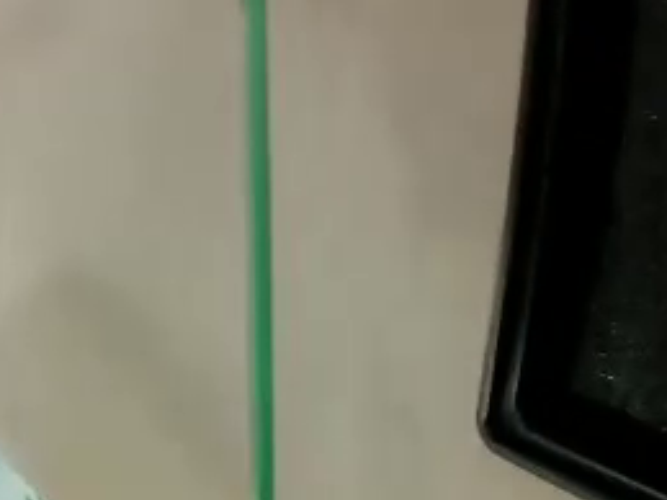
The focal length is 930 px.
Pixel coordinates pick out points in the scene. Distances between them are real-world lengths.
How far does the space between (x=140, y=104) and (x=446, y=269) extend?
0.624 feet

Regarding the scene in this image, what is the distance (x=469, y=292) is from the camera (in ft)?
0.889

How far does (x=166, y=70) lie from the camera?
0.388 m

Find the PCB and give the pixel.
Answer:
[261,261]

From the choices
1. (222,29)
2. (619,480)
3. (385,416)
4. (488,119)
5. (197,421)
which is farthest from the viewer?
(197,421)

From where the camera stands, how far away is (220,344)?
0.373 meters

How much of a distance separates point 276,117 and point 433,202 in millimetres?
82

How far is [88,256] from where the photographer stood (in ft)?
1.500

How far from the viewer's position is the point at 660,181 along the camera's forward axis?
20.8 centimetres

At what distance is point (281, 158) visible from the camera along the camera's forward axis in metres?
0.333

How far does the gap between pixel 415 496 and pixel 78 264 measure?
0.813 ft

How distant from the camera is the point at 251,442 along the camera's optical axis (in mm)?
364

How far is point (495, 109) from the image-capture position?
258 millimetres

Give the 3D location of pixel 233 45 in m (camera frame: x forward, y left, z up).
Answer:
(0.349, 0.037, 0.079)

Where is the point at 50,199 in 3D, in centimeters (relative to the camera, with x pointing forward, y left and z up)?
(48.9, 15.4, 3.0)

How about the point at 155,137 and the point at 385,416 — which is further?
the point at 155,137

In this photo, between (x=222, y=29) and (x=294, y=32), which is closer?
(x=294, y=32)

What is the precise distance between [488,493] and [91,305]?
263 mm
